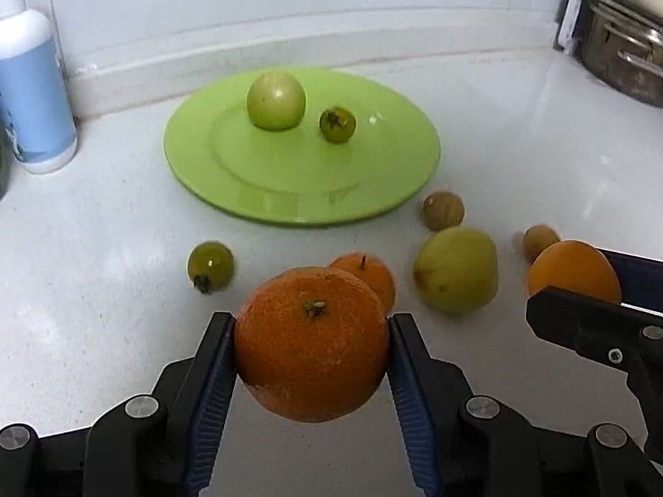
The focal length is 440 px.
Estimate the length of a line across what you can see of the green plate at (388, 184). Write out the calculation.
Physical span ≈ 21.9 cm
Edges: (163, 147), (439, 147)
Span in pixels = 439 - 163 = 276 px
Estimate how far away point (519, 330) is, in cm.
24.2
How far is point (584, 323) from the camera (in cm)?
11.3
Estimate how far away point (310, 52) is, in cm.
46.7
